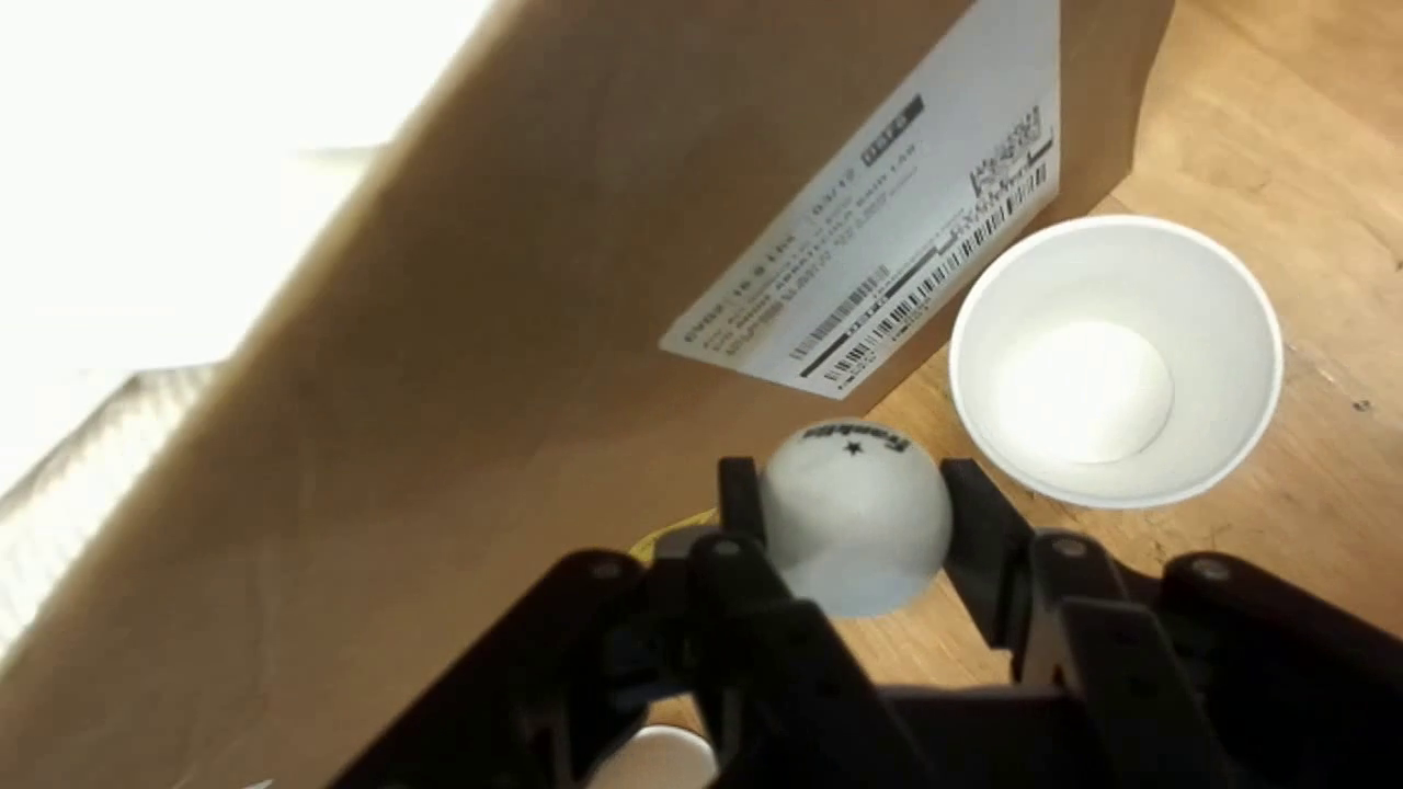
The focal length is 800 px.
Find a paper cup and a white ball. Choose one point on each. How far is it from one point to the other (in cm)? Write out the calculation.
Paper cup: at (1118, 365), depth ≈ 31.1 cm
White ball: at (855, 496), depth ≈ 15.4 cm
Gap across the image ≈ 13.4 cm
Depth gap = 31.1 - 15.4 = 15.7 cm
Straight-line distance = sqrt(gap across the image^2 + depth gap^2) = sqrt(13.4^2 + 15.7^2) = 20.6 cm
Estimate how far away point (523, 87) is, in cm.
8.8
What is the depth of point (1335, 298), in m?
0.306
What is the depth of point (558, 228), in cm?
11.1
